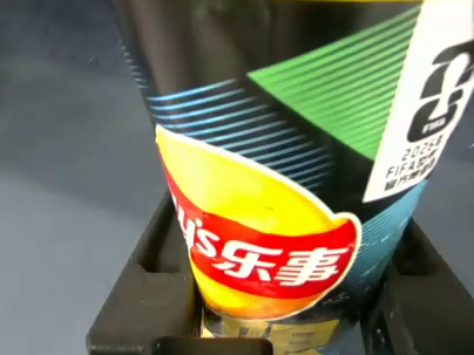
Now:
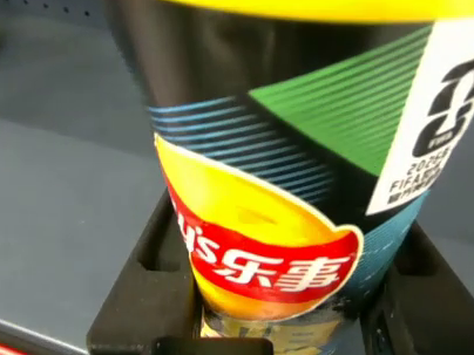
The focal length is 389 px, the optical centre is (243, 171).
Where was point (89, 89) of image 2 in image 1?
[69, 132]
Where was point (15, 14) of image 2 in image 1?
[8, 54]
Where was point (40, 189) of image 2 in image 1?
[6, 237]
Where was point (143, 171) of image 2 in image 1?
[111, 220]
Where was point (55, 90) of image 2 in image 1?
[36, 133]
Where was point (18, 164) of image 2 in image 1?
out of view
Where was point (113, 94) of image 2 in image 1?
[92, 138]
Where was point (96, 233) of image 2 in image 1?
[55, 286]
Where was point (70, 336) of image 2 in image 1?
out of view
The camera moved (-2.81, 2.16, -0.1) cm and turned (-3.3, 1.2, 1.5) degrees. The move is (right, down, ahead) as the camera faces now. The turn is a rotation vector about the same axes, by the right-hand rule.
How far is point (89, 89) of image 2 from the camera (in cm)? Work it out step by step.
In image 1: (69, 132)
Lens distortion: small
Without the rotation = (69, 132) rotated by (3.3, -1.2, -1.5) degrees = (57, 113)
Shift in x = 57 - 89 = -32 px
Pixels from centre = 57 - 243 = -186 px
Depth = (focal length * move right - pixels from centre * move ahead) / shift = (389 * (-2.81) - (-186) * (-0.1)) / (-32) = (-1093.09 - 18.6) / (-32) = -1111.69 / (-32) = 34.7 cm
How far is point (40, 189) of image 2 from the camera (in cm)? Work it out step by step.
In image 1: (6, 237)
Lens distortion: small
Without the rotation = (6, 237) rotated by (3.3, -1.2, -1.5) degrees = (-2, 221)
Shift in x = -2 - 40 = -42 px
Pixels from centre = -2 - 243 = -245 px
Depth = (focal length * move right - pixels from centre * move ahead) / shift = (389 * (-2.81) - (-245) * (-0.1)) / (-42) = (-1093.09 - 24.5) / (-42) = -1117.59 / (-42) = 26.6 cm
